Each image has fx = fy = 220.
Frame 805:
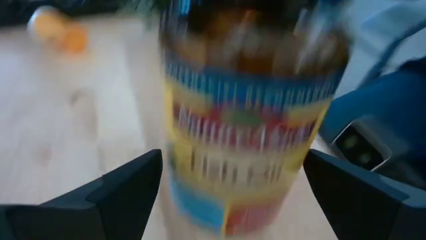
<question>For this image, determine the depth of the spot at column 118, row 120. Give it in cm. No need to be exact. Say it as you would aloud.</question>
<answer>twenty-six centimetres</answer>
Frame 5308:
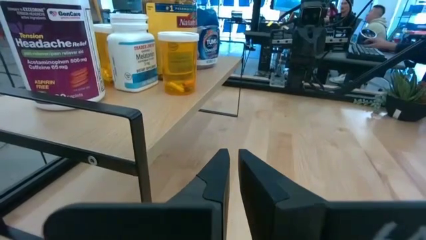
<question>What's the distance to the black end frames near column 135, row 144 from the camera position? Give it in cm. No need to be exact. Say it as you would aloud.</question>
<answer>thirteen centimetres</answer>
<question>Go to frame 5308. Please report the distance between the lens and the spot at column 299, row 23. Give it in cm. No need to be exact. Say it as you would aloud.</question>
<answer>fifty-three centimetres</answer>
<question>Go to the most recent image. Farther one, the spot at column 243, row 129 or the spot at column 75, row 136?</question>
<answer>the spot at column 243, row 129</answer>
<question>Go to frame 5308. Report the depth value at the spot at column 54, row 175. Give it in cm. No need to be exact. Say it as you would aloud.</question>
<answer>thirty-two centimetres</answer>
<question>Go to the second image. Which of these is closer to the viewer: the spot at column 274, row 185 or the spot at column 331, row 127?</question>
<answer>the spot at column 274, row 185</answer>
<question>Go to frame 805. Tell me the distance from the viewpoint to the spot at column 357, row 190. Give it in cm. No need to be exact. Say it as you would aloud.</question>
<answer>seven centimetres</answer>
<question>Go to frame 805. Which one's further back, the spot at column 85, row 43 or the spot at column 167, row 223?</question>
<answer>the spot at column 85, row 43</answer>
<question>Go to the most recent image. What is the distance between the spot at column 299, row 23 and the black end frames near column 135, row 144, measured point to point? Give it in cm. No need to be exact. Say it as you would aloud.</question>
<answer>fifty-four centimetres</answer>
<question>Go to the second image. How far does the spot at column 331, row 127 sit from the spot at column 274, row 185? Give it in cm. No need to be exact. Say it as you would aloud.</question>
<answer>fifty-two centimetres</answer>
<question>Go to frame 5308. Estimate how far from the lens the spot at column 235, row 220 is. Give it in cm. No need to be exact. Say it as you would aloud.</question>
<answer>twenty-seven centimetres</answer>
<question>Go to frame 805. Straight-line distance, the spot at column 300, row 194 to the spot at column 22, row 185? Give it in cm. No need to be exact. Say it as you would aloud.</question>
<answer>twenty-six centimetres</answer>
